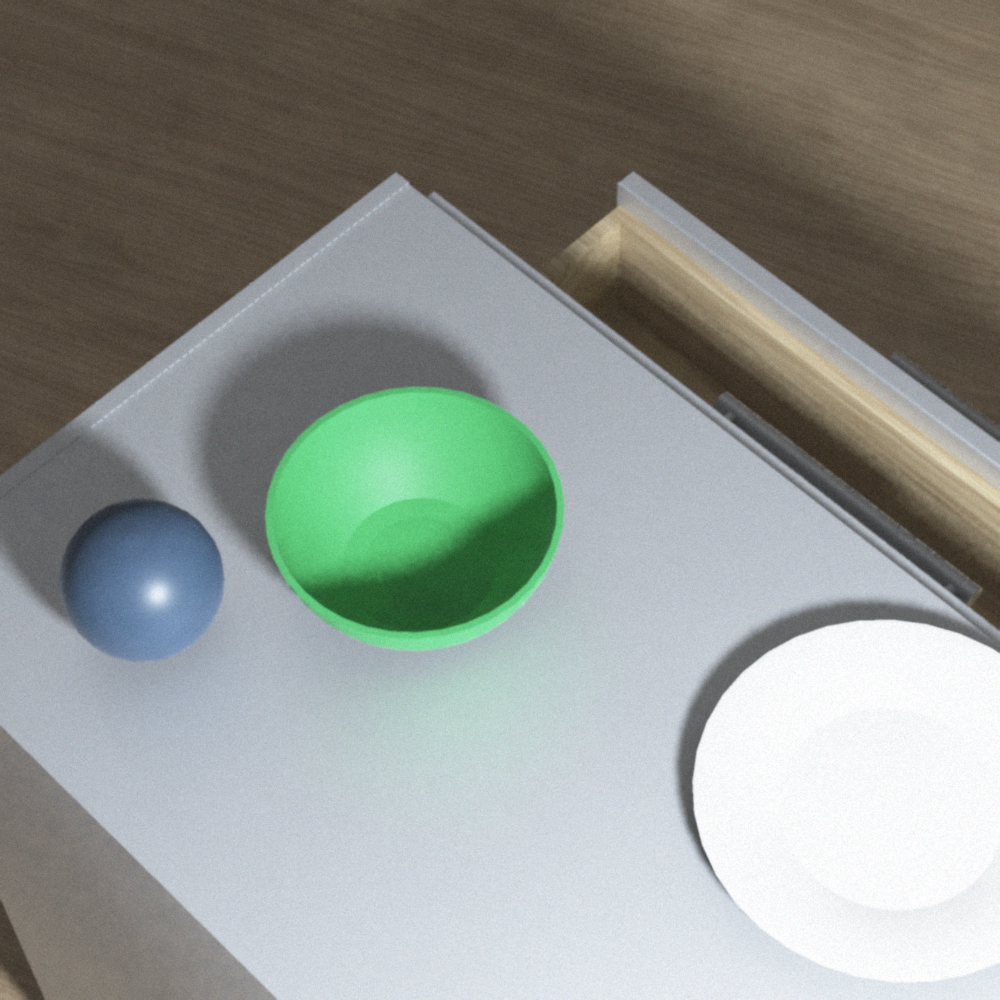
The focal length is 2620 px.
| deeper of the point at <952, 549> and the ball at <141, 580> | the point at <952, 549> |
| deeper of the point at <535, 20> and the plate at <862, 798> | the point at <535, 20> |
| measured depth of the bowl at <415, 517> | 113.1 cm |
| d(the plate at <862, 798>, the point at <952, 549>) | 32.4 cm |
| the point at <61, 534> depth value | 113.5 cm |
